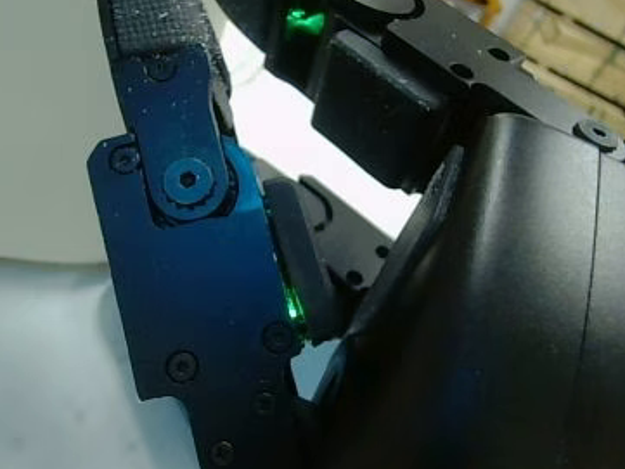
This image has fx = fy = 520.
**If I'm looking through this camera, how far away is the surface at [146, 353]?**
73 mm.

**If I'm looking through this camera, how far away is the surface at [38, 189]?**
180 mm.

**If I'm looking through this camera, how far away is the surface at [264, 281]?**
72 mm.

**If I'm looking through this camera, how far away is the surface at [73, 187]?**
184 mm.

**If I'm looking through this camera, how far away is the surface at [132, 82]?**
73 mm.

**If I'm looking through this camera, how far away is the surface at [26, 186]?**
178 mm.

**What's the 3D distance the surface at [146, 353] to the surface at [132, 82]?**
38 mm.

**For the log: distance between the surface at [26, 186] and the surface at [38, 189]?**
4 mm.

